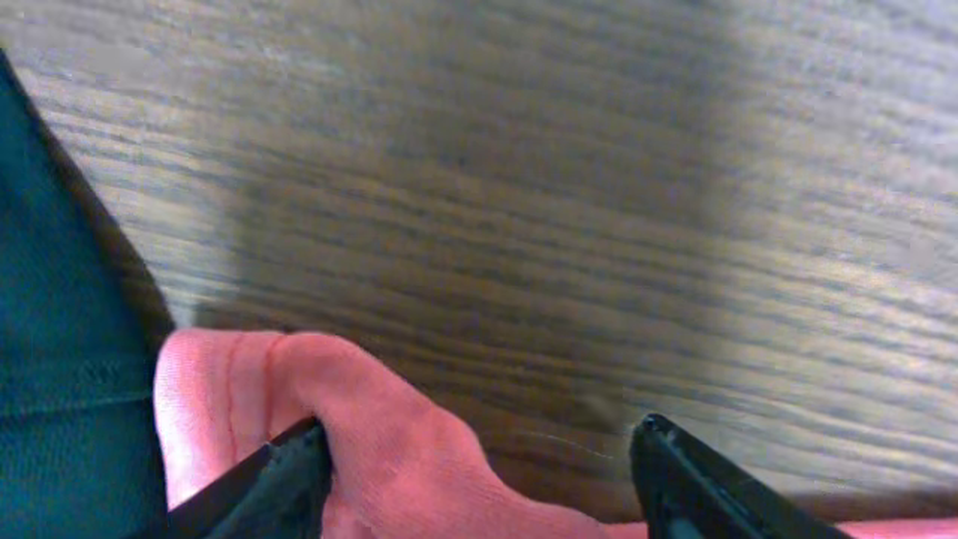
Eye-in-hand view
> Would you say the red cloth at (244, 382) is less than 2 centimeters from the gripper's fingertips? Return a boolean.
False
